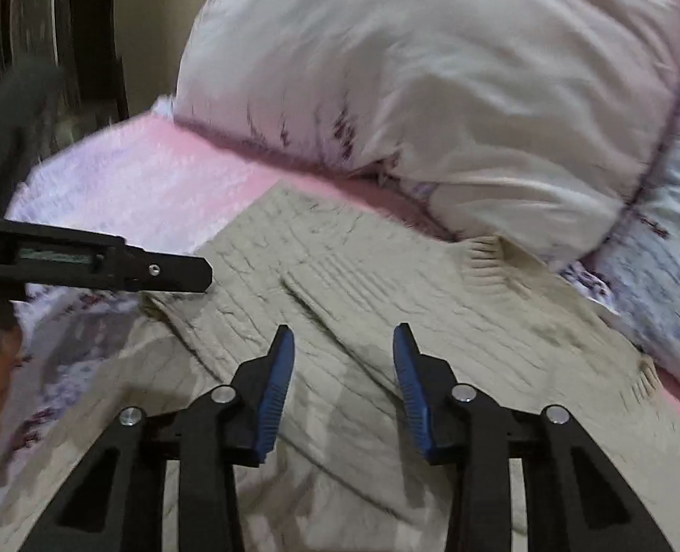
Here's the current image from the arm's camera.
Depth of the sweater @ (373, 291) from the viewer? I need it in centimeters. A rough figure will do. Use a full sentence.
The distance from the camera to the sweater @ (373, 291) is 20 centimeters.
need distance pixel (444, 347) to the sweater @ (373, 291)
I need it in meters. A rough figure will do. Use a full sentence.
The straight-line distance between pixel (444, 347) and the sweater @ (373, 291) is 0.05 meters.
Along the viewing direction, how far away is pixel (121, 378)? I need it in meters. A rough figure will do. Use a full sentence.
Pixel (121, 378) has a depth from the camera of 0.14 meters.
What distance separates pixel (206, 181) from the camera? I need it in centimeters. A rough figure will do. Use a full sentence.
The distance between the lens and pixel (206, 181) is 26 centimeters.
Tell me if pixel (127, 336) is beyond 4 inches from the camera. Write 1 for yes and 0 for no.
1
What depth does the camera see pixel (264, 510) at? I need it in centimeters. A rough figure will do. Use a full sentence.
The range from the camera to pixel (264, 510) is 11 centimeters.
